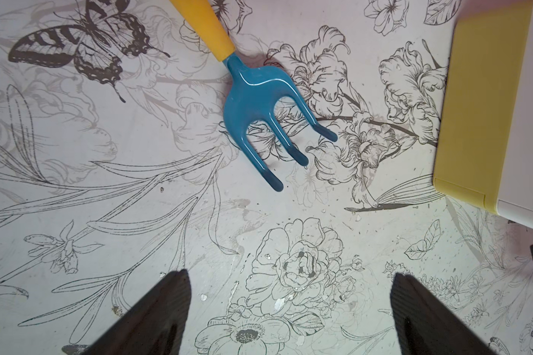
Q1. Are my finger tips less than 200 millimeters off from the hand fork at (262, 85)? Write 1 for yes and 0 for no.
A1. 1

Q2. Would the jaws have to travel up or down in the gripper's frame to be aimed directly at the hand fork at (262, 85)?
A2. up

